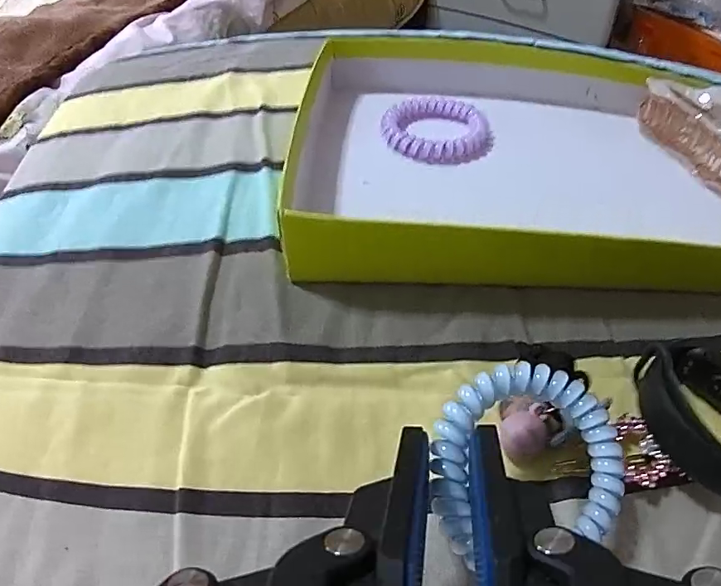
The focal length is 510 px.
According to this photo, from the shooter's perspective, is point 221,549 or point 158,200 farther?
point 158,200

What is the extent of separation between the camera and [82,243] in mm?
213

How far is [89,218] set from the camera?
22.3 centimetres

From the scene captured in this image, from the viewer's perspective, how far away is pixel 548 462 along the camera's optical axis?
0.147m

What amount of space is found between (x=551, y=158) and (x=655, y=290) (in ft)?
0.293

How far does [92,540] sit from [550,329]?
0.584ft

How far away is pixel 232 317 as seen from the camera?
0.185 meters

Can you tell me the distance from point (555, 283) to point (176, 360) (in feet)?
0.480

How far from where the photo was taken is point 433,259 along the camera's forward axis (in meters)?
0.181

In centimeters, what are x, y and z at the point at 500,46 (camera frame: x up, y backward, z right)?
(14.3, -26.0, 7.5)

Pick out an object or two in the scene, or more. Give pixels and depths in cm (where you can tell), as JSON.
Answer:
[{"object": "brown blanket", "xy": [38, 14]}, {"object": "lime-green box", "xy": [560, 257], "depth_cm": 17.7}, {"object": "light blue coil hair tie", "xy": [585, 418]}, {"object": "purple coil tie", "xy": [437, 128]}, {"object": "small pink trinket", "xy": [525, 432], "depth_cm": 13.8}, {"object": "black wristband", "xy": [702, 428], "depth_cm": 12.5}]

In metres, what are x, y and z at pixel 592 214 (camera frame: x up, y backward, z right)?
(0.038, -0.217, 0.107)

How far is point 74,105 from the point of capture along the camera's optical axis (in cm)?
29.8

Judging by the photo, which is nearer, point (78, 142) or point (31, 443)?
point (31, 443)

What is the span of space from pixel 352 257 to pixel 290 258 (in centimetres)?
2.3

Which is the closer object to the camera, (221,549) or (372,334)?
(221,549)

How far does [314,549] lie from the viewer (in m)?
0.074

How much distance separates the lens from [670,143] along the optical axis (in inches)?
9.75
